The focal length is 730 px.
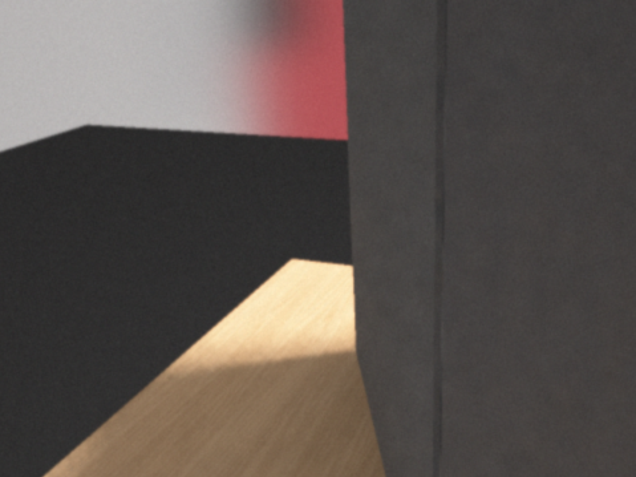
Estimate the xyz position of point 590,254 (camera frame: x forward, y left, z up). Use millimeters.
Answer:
(323, -124, -7)

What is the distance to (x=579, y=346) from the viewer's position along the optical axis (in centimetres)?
34.0

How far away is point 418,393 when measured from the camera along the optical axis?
1.273 feet

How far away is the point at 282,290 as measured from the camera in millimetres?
909

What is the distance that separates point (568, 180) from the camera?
0.31 meters

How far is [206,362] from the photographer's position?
75.6 centimetres

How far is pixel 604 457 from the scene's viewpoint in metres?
0.36

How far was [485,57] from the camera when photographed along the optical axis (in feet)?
0.95

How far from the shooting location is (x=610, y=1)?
0.28m

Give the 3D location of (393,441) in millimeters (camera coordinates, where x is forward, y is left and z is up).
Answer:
(506, -53, -142)

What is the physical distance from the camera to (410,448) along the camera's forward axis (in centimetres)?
43.0

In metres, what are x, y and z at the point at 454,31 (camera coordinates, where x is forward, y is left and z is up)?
(0.285, -0.054, 0.081)
